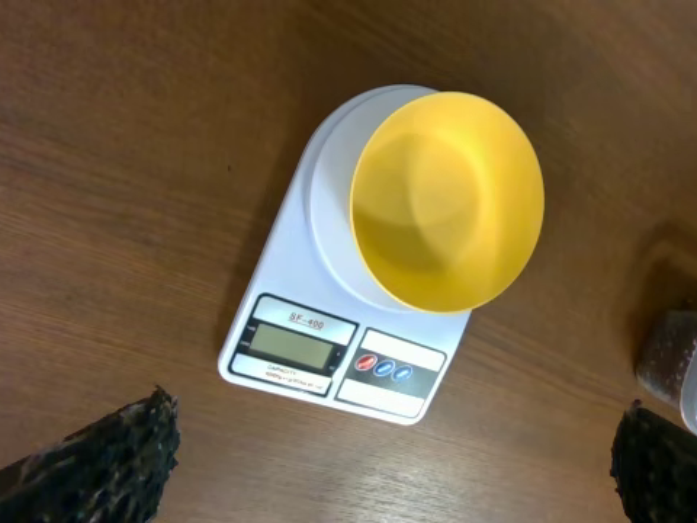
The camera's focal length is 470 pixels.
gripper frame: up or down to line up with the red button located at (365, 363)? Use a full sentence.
In the end effector's frame, pointing straight at the red button located at (365, 363) requires the gripper to move down.
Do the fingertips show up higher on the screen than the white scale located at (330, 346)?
No.
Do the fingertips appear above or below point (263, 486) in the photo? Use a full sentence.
In the photo, the fingertips are above point (263, 486).
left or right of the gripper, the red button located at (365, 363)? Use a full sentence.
To center on the red button located at (365, 363), the arm must translate left.
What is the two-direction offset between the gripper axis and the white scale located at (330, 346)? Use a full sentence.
The in-plane displacement from the gripper axis to the white scale located at (330, 346) amounts to 4.7 centimetres left and 11.3 centimetres down.
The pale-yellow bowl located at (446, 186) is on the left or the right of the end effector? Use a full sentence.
For alignment with the pale-yellow bowl located at (446, 186), the direction of travel is right.
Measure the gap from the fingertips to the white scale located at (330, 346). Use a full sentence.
Distance from the claw tips to the white scale located at (330, 346) is estimated at 22.0 centimetres.
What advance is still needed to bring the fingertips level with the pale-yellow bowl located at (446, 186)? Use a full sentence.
Looking down the gripper's axis, the fingertips are behind the pale-yellow bowl located at (446, 186) by 22.1 centimetres.
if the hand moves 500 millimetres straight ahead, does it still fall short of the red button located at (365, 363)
No
